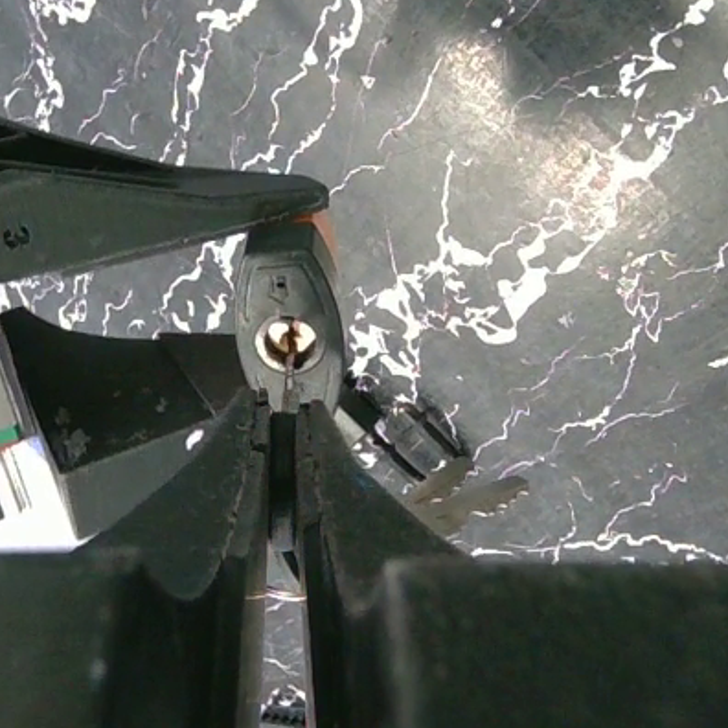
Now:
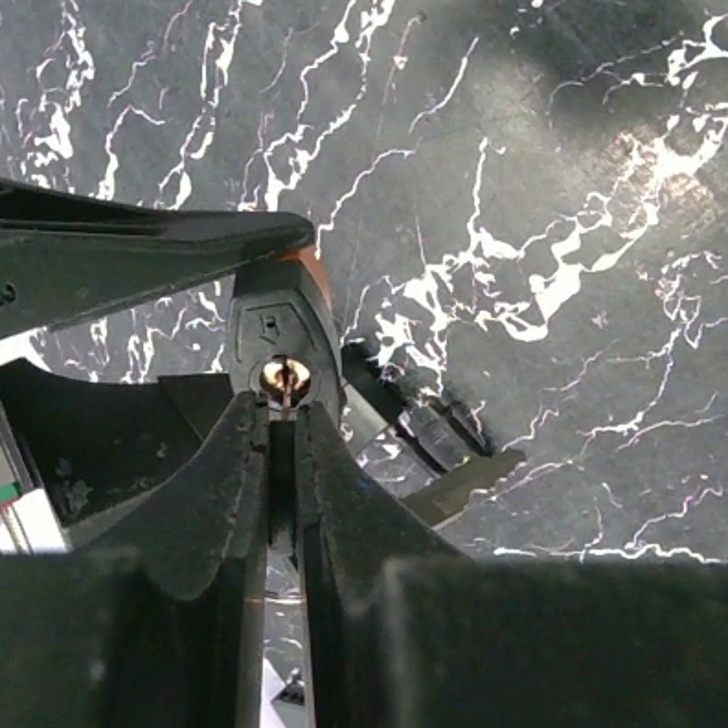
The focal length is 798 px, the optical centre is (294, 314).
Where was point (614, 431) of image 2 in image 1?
[583, 426]
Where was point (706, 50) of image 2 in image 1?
[654, 63]
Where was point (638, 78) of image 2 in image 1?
[593, 90]
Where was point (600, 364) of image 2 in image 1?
[567, 363]
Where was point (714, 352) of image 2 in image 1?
[673, 344]
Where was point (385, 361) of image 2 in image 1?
[360, 371]
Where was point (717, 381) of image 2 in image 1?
[678, 372]
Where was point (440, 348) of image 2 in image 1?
[413, 356]
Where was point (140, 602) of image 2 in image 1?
on the gripper
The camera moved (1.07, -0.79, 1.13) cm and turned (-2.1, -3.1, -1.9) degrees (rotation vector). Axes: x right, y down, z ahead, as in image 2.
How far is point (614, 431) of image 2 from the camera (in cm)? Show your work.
In image 1: (583, 426)
Lens distortion: small
Corrected for the turn = (583, 426) rotated by (2.1, 3.1, 1.9) degrees = (628, 409)
Disparity in y = 409 - 431 = -22 px
Pixels from centre = 409 - 314 = 95 px
Depth = (focal length × move down - pixels from centre × move ahead) / disparity = (798 × (-0.79) - 95 × 1.13) / (-22) = (-630.42 - 107.35) / (-22) = -737.77 / (-22) = 33.5 cm
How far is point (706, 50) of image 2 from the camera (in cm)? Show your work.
In image 1: (654, 63)
Lens distortion: small
Corrected for the turn = (654, 63) rotated by (2.1, 3.1, 1.9) degrees = (721, 37)
Disparity in x = 721 - 706 = 15 px
Pixels from centre = 721 - 294 = 427 px
Depth = (focal length × move right - pixels from centre × move ahead) / disparity = (798 × 1.07 - 427 × 1.13) / 15 = (853.86 - 482.51) / 15 = 371.35 / 15 = 24.8 cm
